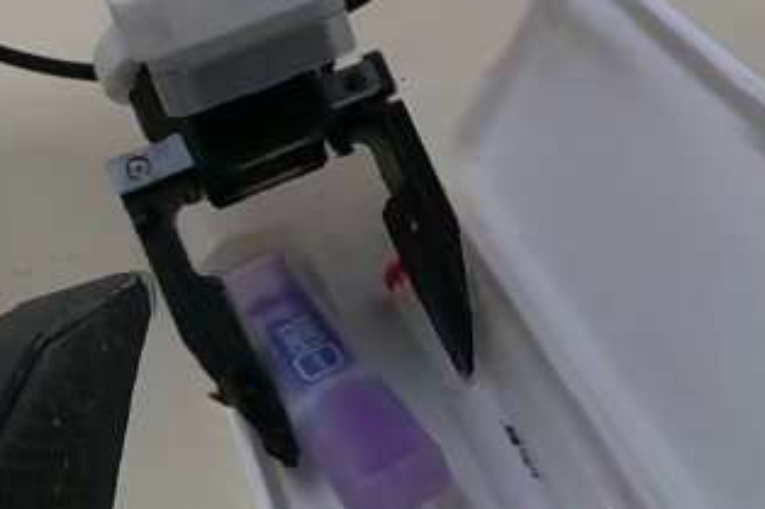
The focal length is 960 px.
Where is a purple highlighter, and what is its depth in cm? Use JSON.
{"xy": [383, 463], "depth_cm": 24.1}
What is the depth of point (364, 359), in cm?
29.5
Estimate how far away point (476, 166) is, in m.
0.333
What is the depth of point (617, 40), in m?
0.267
